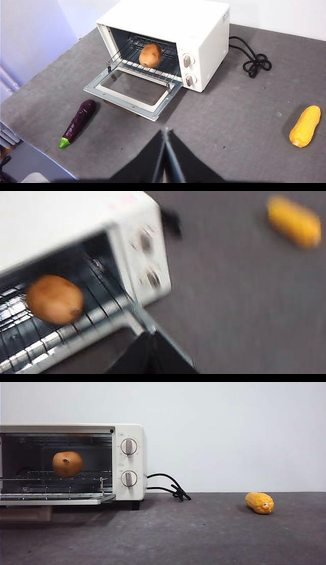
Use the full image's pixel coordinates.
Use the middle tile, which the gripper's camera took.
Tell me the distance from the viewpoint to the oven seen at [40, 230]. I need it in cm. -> ~50.9 centimetres
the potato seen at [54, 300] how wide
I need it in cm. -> ~7.5 centimetres
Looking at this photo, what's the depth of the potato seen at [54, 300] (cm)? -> ~51.9 centimetres
